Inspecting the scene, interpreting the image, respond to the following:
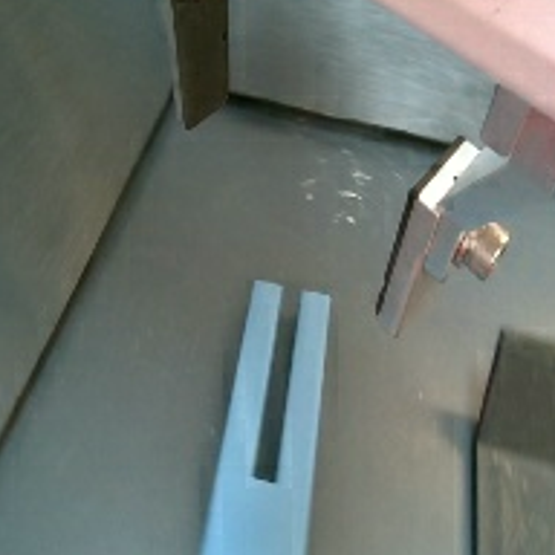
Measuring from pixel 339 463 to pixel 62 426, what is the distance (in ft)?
0.423

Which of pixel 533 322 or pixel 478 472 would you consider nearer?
pixel 478 472

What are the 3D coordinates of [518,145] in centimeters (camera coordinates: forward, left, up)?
(8.8, -4.6, 1.9)

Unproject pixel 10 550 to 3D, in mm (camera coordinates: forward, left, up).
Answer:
(181, 111, -85)

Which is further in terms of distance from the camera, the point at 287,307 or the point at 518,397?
the point at 287,307

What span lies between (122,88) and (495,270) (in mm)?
236

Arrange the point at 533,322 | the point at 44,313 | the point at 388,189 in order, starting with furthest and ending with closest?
the point at 388,189
the point at 533,322
the point at 44,313

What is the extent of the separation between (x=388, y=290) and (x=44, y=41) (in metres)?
0.217

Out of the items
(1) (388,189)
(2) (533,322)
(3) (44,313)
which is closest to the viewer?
(3) (44,313)

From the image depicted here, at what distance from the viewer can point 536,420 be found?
0.199 metres

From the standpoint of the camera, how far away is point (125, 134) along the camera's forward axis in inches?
10.75

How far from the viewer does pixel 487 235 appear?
0.108 metres

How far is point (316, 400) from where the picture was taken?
20.2cm

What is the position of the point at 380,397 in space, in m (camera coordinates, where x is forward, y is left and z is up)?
(0.221, -0.050, -0.044)

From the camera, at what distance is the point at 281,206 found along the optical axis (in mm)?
276

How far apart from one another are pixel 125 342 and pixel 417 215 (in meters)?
0.167

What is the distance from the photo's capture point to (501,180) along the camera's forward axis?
0.303 feet

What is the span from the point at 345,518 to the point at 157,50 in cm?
24.8

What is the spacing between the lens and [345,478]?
0.202 m

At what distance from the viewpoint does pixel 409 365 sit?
23.0 cm

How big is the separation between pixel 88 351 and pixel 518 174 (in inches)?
7.91

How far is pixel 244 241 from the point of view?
26.2cm

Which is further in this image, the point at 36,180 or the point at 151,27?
the point at 151,27
